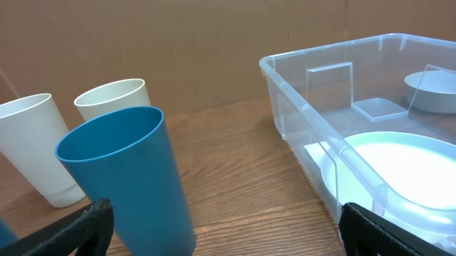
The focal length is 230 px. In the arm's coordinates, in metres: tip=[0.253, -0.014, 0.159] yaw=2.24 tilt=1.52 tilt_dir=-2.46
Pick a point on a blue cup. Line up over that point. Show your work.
Blue cup: pixel (122, 177)
Where the gripper would land: below the picture
Gap right in the picture ≈ -0.085 m
Gap up in the picture ≈ 0.066 m
Picture right, in the arm's axes = (cos(yaw), sin(yaw)) = (cos(2.24), sin(2.24)) = (-0.620, 0.784)
Picture up, in the arm's axes = (-sin(yaw), cos(yaw)) = (-0.784, -0.620)
Move = gap right × picture right + gap up × picture up = -0.085 × (-0.620, 0.784) + 0.066 × (-0.784, -0.620) = (0.001, -0.108) m
Goal = tip + move = (0.253, -0.014) + (0.001, -0.108) = (0.254, -0.122) m
Distance to move = √(0.001² + (-0.108)²) = 0.108 m
Lined up already (within 0.02 m)? 0.108 ≥ 0.02, so no
